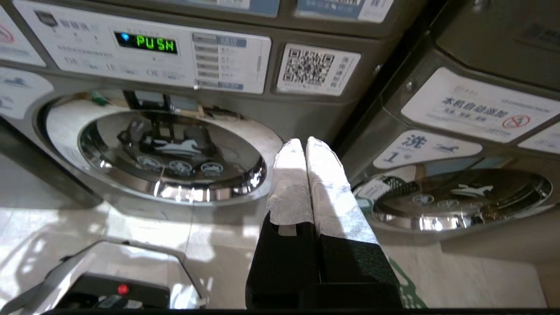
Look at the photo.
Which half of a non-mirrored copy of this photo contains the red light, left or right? Left
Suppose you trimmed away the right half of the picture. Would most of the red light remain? Yes
